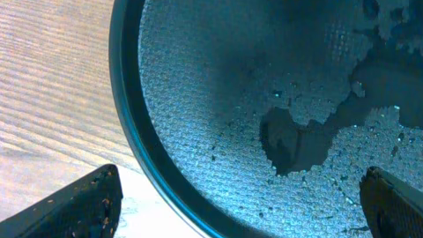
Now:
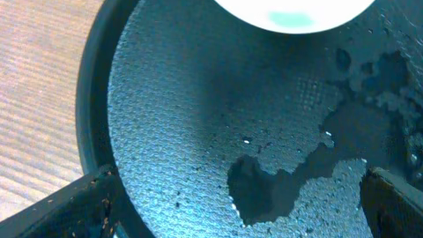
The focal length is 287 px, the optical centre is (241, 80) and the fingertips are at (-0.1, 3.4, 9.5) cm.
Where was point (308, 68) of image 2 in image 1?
[334, 18]
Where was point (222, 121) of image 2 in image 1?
[251, 76]
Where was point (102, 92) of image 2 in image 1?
[133, 55]
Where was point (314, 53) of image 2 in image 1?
[339, 3]
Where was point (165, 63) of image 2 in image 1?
[190, 24]
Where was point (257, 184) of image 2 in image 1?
[289, 135]
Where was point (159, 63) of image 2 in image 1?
[185, 24]
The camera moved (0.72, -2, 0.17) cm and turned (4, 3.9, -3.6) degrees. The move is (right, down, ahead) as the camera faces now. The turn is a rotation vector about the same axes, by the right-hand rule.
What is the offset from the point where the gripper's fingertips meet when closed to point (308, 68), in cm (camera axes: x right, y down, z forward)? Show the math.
Same point in image 1: (334, 18)
Lens distortion: small
Corrected for the turn = (334, 18) rotated by (-4, -3.9, 3.6) degrees = (315, 45)
Shift in y = 45 − 68 = -23 px
Pixels from centre = 45 − 80 = -35 px
Depth = (focal length × move down − pixels from centre × move ahead) / shift = (287 × (-2) − (-35) × 0.17) / (-23) = (-574 − (-5.95)) / (-23) = -568.05 / (-23) = 24.7 cm
Right of the camera = (x − centre x) × depth / focal length = (308 − 241) × 24.7 / 287 = 5.8 cm
Down from the camera = (y − centre y) × depth / focal length = (68 − 80) × 24.7 / 287 = -1.0 cm
Offset = (right, down, depth) − fingertips = (5.8, -1.0, 24.7) − (-0.1, 3.4, 9.5) = (5.9, -4.4, 15.2) cm
Between the fingers? no
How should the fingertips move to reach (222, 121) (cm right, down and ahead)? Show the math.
Same point in image 1: (251, 76)
Lens distortion: small
Corrected for the turn = (251, 76) rotated by (-4, -3.9, 3.6) degrees = (231, 96)
Shift in y = 96 − 121 = -25 px
Pixels from centre = 96 − 80 = 16 px
Depth = (focal length × move down − pixels from centre × move ahead) / shift = (287 × (-2) − 16 × 0.17) / (-25) = (-574 − 2.72) / (-25) = -576.72 / (-25) = 23.1 cm
Right of the camera = (x − centre x) × depth / focal length = (222 − 241) × 23.1 / 287 = -1.5 cm
Down from the camera = (y − centre y) × depth / focal length = (121 − 80) × 23.1 / 287 = 3.3 cm
Offset = (right, down, depth) − fingertips = (-1.5, 3.3, 23.1) − (-0.1, 3.4, 9.5) = (-1.4, -0.1, 13.6) cm
Between the fingers? no
